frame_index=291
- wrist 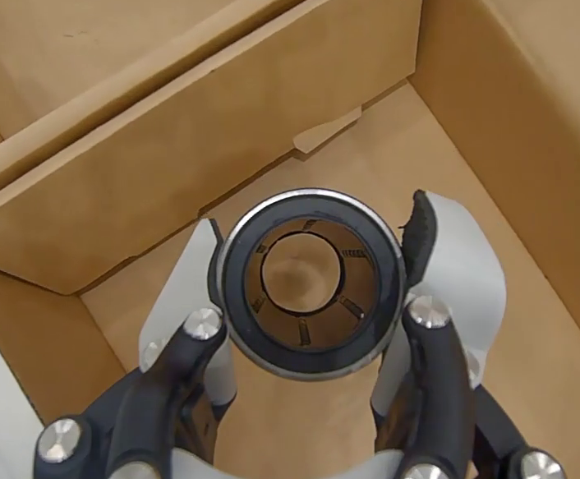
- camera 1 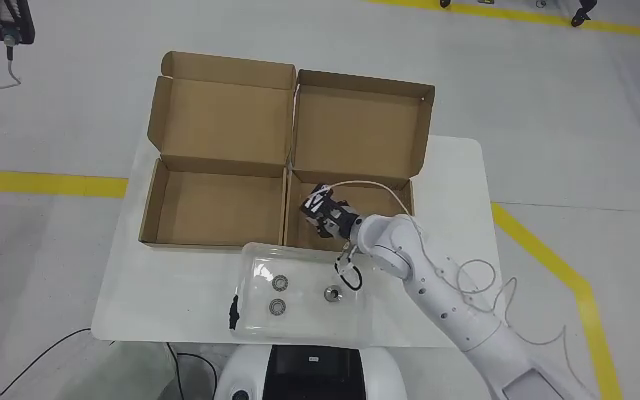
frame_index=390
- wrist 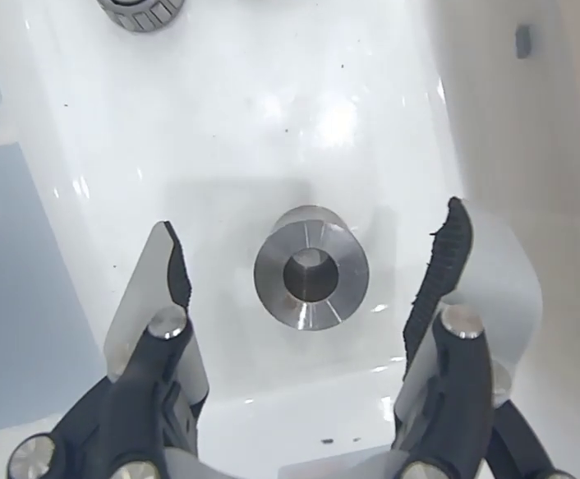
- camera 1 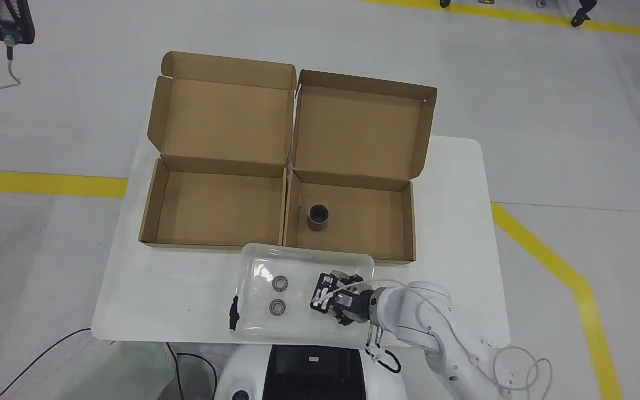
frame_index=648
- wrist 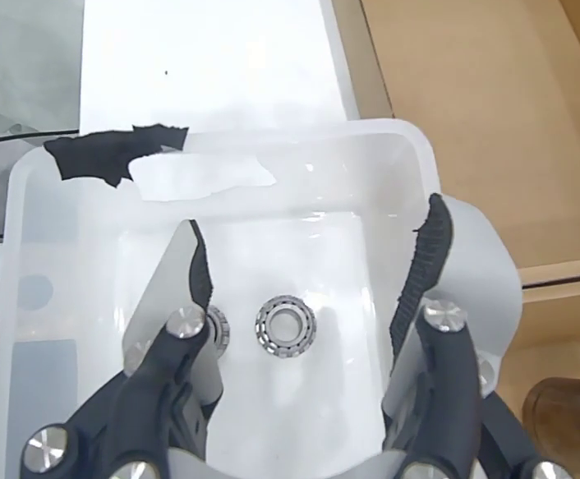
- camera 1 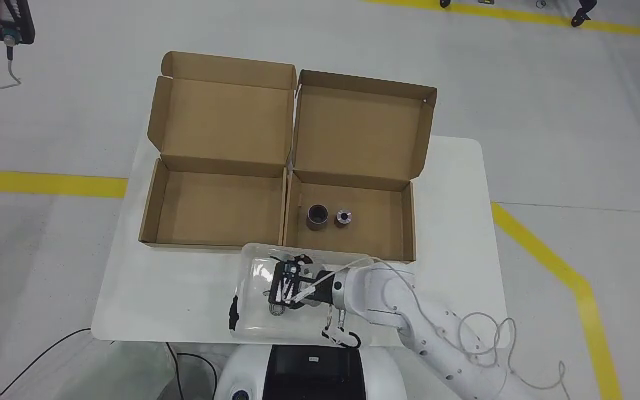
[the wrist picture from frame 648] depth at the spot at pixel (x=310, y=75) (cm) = 30
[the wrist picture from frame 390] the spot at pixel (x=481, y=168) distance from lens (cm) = 16
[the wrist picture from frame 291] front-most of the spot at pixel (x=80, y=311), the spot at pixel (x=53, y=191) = spot at pixel (x=53, y=191)
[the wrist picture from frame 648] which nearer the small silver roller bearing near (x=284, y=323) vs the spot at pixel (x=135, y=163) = spot at pixel (x=135, y=163)
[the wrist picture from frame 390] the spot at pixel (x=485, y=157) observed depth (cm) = 15
